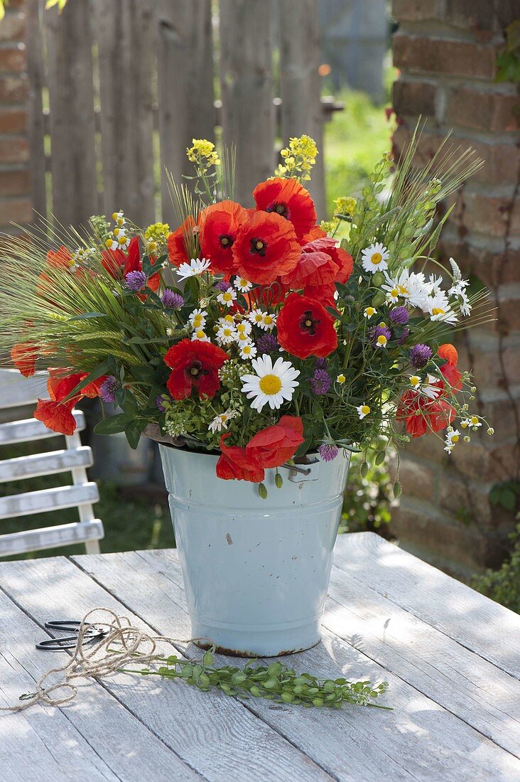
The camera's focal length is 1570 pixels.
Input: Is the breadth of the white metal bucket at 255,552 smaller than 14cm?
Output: Nope.
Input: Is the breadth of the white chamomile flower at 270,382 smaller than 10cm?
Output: Yep.
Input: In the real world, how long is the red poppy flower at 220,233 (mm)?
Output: 82mm.
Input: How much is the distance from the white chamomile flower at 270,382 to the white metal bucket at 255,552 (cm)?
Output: 24.5cm.
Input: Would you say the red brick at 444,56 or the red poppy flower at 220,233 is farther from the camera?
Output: The red brick.
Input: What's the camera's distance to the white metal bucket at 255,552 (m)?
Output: 1.939m.
